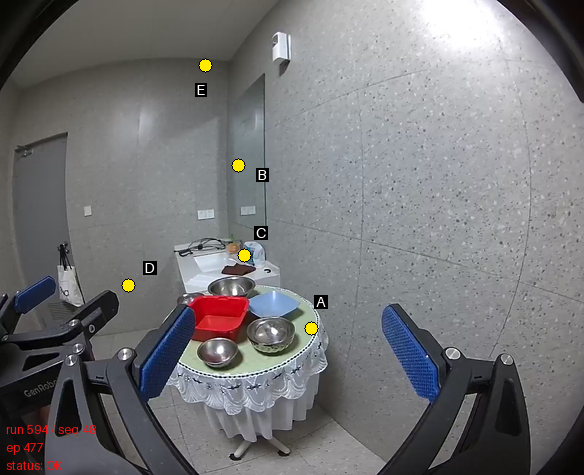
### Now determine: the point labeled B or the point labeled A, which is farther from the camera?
The point labeled B

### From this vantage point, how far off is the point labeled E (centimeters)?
178cm

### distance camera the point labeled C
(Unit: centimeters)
166cm

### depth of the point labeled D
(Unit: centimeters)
185cm

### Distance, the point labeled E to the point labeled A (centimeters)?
265cm

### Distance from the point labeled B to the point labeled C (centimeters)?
79cm

